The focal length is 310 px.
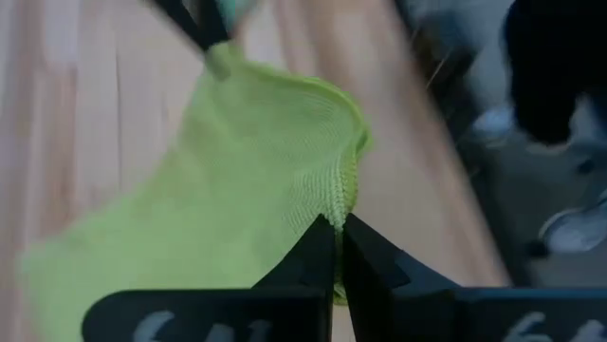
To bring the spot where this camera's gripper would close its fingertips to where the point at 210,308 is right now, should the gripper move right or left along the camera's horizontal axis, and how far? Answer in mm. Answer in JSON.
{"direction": "left", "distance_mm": 21}

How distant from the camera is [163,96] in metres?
0.28

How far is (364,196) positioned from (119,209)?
0.20m

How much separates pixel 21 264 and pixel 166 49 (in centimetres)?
22.3

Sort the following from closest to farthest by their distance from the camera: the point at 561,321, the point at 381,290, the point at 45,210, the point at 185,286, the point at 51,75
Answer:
1. the point at 561,321
2. the point at 381,290
3. the point at 185,286
4. the point at 45,210
5. the point at 51,75

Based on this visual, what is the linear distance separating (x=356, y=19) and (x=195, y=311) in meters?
0.30

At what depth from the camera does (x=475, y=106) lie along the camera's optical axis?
23.1cm

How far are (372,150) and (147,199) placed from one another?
0.612 feet

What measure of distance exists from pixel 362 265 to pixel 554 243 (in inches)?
7.95

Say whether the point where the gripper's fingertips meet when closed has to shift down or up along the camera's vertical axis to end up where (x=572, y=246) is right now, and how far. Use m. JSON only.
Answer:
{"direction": "down", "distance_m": 0.029}

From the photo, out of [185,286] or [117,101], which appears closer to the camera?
[185,286]

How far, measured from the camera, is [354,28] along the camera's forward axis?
27.7 centimetres

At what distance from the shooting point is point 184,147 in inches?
10.25

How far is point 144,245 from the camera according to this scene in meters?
0.24

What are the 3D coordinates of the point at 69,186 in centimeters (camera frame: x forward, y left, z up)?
(26.5, 20.6, -1.1)

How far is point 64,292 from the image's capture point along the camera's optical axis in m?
0.24

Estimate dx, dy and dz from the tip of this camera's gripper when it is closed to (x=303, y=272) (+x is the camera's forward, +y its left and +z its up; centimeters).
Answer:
(-4.5, 1.1, -0.2)

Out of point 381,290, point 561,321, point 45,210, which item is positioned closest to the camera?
point 561,321

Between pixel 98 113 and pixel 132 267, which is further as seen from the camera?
pixel 98 113

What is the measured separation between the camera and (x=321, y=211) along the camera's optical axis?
0.11 metres

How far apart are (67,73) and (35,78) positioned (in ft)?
0.12

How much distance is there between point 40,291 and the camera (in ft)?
0.79

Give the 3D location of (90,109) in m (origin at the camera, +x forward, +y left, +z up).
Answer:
(0.287, 0.203, 0.061)

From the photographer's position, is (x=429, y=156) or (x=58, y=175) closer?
(x=429, y=156)

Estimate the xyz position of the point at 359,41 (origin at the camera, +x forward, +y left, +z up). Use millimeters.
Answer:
(272, -48, 118)

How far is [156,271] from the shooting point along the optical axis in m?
0.23

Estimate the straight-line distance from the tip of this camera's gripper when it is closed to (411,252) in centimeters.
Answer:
12.8
